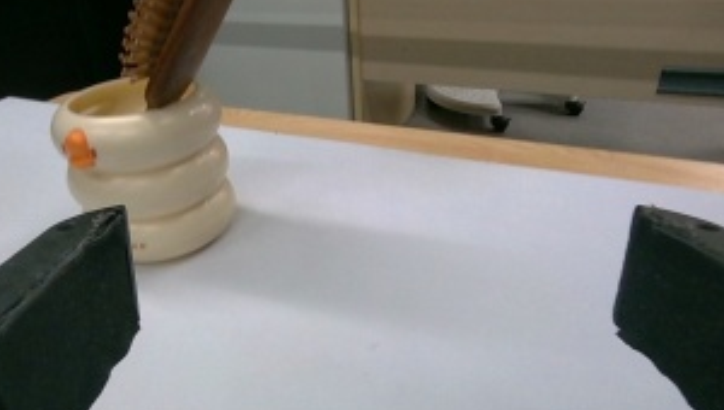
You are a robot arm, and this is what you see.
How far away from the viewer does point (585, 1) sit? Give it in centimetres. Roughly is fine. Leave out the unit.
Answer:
127
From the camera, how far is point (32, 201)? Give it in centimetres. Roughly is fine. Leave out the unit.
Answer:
41
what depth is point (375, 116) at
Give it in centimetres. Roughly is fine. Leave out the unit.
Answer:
175
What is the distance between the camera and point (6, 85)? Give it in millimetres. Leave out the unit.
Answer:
1411
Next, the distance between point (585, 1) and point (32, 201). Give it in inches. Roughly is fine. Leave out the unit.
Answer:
50
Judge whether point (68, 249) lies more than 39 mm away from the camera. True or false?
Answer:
true
